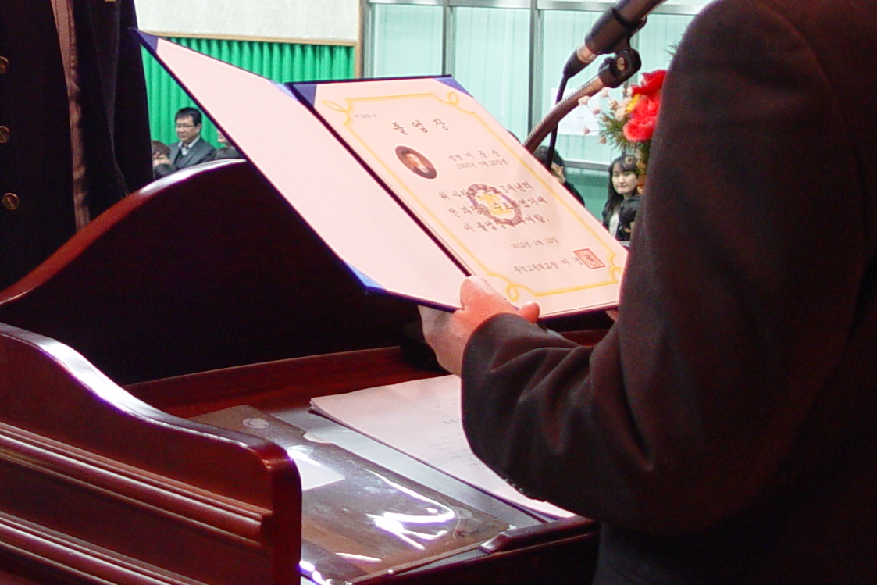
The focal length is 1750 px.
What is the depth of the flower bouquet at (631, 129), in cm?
180.6
